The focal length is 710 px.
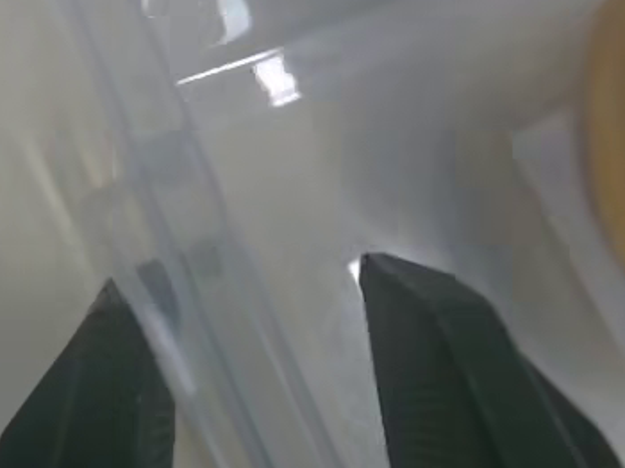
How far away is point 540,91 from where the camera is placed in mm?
152

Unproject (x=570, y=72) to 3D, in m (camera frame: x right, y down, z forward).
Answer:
(0.054, -0.034, 0.155)

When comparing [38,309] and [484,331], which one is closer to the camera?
[484,331]

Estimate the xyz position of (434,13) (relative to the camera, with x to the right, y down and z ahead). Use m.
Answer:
(0.025, -0.046, 0.149)

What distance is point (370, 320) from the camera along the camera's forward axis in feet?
0.372

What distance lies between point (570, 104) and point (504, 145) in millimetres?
18

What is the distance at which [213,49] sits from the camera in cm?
13.6

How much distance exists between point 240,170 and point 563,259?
0.224 ft

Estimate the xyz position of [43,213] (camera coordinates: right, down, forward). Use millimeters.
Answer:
(-47, -4, 120)

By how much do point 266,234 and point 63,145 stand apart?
0.136 ft

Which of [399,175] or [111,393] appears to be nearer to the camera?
[111,393]

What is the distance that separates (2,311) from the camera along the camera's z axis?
0.377 feet

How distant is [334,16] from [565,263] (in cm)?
6.9

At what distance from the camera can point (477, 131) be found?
0.485 feet

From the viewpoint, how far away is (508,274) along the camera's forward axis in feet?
0.492

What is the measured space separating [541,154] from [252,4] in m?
0.066

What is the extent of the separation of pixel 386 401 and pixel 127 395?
4.2cm

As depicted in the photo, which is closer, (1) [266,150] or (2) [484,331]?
(2) [484,331]

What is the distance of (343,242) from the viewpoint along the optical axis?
0.454ft

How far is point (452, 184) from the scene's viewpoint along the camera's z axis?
0.145 m

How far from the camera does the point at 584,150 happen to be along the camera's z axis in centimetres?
14.9
